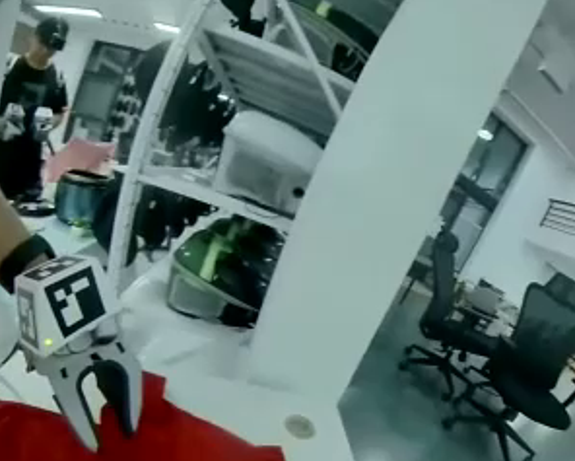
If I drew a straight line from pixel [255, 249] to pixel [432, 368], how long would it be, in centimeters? approx 179.5 cm
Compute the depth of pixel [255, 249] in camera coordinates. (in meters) 1.201 m.
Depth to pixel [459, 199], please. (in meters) About 5.711 m from the camera.
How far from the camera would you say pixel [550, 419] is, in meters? Estimated at 0.852 m.
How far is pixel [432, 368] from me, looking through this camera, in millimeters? It's about 1968 mm away.
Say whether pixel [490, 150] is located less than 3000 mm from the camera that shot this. No.
